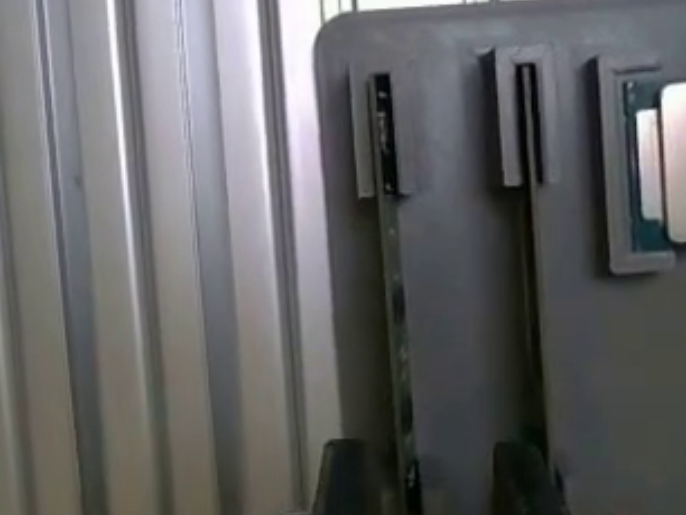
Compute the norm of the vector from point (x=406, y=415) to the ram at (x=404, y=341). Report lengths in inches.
0.8
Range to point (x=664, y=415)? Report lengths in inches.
9.6
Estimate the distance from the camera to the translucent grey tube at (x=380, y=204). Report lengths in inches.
no translucent grey tube in view
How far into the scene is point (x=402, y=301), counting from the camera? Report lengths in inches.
9.5
